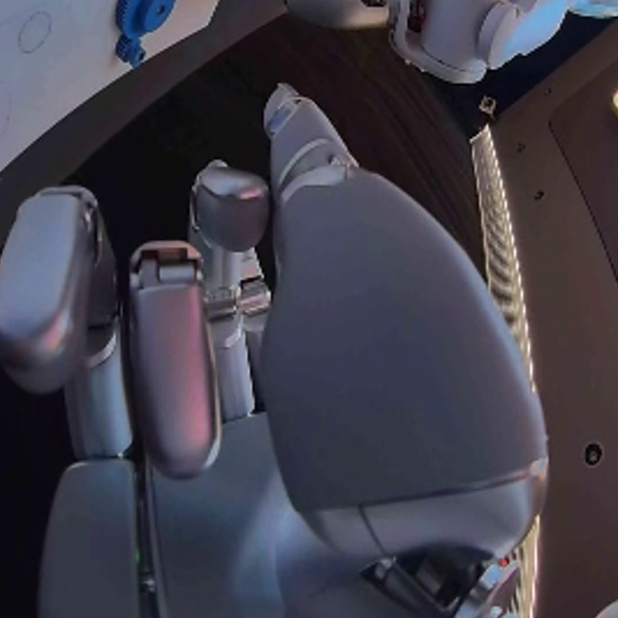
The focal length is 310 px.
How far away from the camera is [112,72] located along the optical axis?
0.211m

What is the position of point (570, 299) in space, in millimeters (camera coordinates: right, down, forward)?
(1355, 32, 1304)

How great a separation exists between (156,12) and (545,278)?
1.940 meters

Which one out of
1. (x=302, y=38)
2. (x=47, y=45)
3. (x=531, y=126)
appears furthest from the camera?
(x=531, y=126)

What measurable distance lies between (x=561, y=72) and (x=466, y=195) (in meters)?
1.347

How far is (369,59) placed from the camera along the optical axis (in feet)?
5.200

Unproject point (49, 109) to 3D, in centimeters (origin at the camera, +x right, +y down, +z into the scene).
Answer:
(-19.9, -11.0, 16.5)

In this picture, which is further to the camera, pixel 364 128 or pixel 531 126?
pixel 531 126

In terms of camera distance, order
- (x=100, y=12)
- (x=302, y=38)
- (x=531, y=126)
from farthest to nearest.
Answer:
(x=531, y=126) → (x=302, y=38) → (x=100, y=12)

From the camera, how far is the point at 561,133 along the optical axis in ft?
5.399

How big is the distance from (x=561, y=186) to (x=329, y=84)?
5.193 ft

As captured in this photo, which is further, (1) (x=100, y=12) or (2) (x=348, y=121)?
(2) (x=348, y=121)

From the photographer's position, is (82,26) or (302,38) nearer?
(82,26)

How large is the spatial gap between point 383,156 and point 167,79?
3.952ft

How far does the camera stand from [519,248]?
167.2 centimetres

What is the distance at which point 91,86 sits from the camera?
0.196 m

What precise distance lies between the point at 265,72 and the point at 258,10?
581mm

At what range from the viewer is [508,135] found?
2.077 m

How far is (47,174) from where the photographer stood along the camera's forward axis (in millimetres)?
228

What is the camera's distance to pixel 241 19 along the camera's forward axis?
416 millimetres

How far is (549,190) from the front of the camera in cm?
161.4

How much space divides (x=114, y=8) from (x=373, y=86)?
1.651 metres

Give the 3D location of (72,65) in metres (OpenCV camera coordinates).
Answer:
(-0.175, -0.132, 0.157)
